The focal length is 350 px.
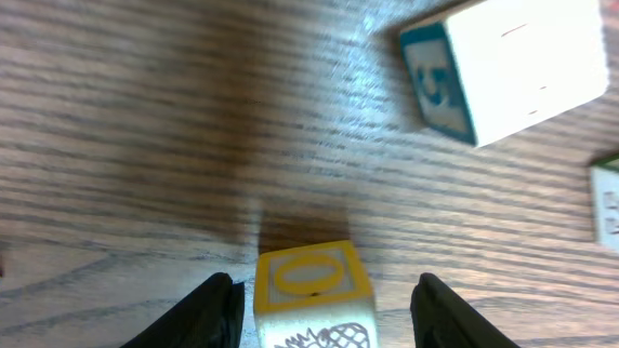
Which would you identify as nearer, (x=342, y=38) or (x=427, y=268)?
(x=342, y=38)

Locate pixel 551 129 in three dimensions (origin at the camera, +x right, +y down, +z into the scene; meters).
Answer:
(0.077, -0.014, 0.110)

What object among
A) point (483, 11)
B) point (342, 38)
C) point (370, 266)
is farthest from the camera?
point (370, 266)

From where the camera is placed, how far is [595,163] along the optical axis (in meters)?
0.113

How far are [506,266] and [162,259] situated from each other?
0.116 meters

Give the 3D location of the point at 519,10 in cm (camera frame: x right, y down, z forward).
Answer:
(4.2, -3.3, 6.9)

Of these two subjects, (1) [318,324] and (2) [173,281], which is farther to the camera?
(2) [173,281]

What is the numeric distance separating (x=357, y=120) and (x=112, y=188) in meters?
0.075

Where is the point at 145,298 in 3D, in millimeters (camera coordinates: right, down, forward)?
(-53, 40, 114)

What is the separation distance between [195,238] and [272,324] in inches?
1.58

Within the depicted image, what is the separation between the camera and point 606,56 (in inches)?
4.13

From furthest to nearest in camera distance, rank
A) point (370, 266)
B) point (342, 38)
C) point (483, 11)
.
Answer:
1. point (370, 266)
2. point (342, 38)
3. point (483, 11)

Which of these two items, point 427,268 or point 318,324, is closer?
point 318,324

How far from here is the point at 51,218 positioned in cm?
10.5

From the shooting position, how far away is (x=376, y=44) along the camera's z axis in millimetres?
99

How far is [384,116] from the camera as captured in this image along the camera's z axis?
0.105 metres

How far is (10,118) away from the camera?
0.097 meters

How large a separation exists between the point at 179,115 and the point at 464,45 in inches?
2.96

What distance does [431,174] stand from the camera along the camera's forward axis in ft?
0.364

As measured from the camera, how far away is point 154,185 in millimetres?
105

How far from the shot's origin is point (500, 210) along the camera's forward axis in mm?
116

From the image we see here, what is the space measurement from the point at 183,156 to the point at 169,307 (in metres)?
0.052
